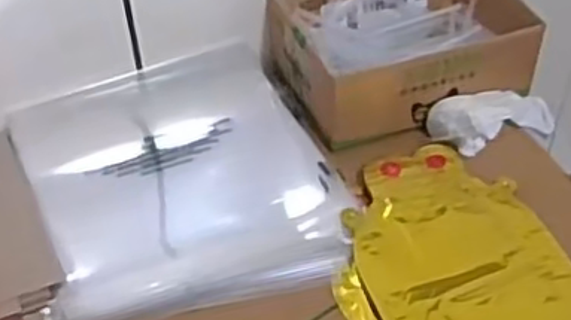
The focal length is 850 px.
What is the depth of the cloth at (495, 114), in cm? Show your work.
Opposite edges: (426, 133), (551, 112)
True size ≈ 9.9 cm
Size in pixels = sqrt((551 - 426)^2 + (133 - 112)^2) = 127 px
Distance = focal length * true size / size in pixels = 850 * 9.9 / 127 = 66.3 cm
